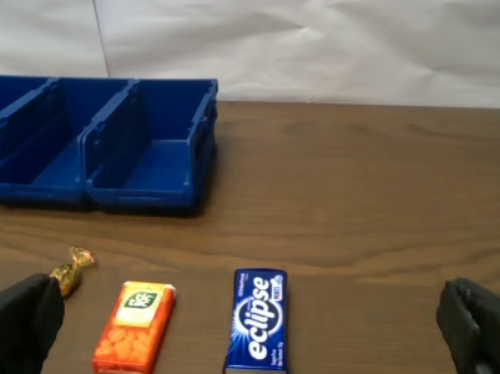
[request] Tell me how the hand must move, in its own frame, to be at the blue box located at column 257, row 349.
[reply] 0.001 m right, 0.146 m down, 0.086 m forward
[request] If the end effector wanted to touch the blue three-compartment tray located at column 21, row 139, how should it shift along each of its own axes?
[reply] 0.245 m left, 0.112 m down, 0.299 m forward
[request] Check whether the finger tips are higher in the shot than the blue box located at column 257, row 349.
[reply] yep
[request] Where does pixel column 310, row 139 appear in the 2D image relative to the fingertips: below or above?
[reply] above
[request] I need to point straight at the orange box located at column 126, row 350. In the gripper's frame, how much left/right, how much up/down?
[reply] 0.080 m left, 0.153 m down
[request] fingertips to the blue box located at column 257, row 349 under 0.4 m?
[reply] yep
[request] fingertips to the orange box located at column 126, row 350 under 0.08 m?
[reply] nope
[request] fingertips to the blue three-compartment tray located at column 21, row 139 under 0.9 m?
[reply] yep
